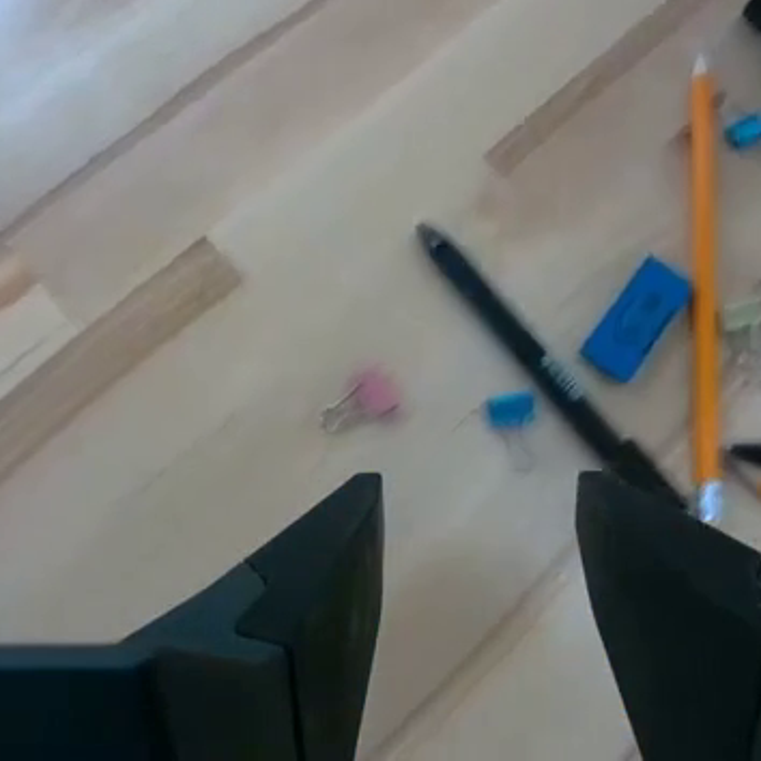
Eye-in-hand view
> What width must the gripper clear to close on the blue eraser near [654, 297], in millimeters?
20 millimeters
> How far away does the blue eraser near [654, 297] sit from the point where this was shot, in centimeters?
24.8 centimeters
